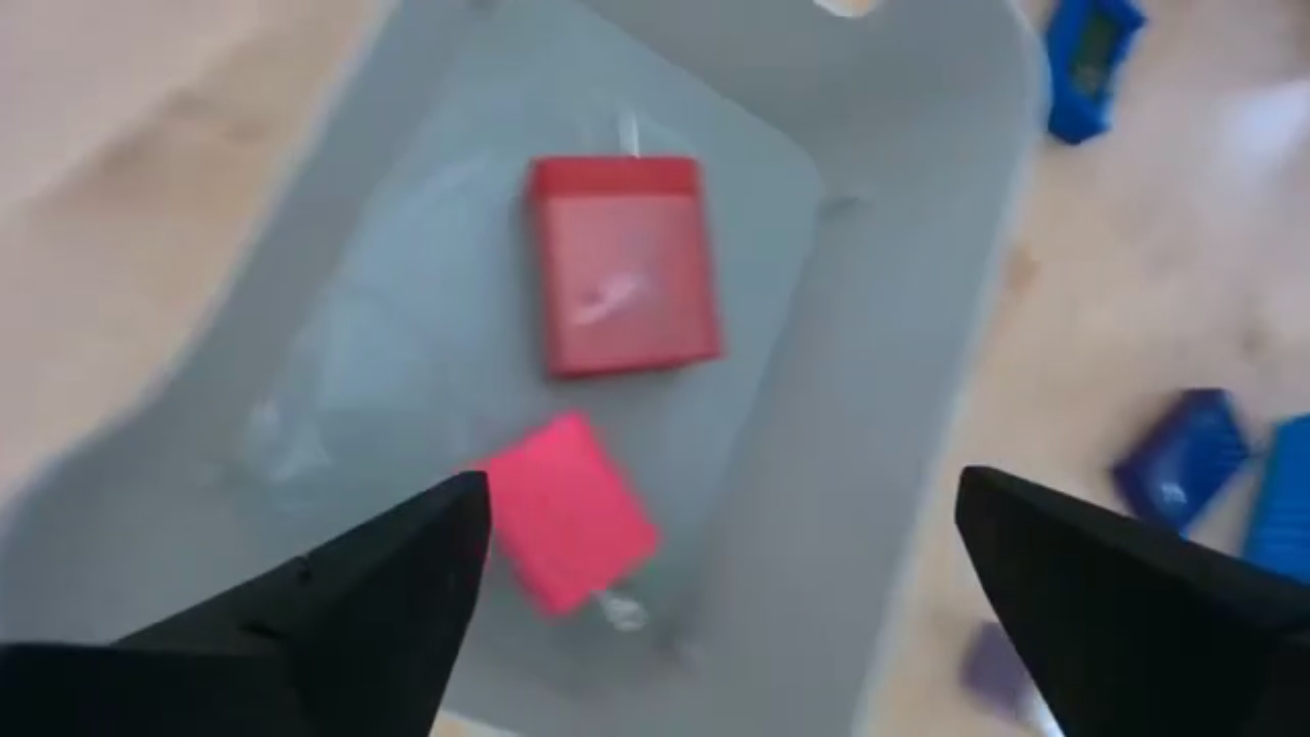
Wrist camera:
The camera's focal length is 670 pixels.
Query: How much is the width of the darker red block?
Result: 4.6 cm
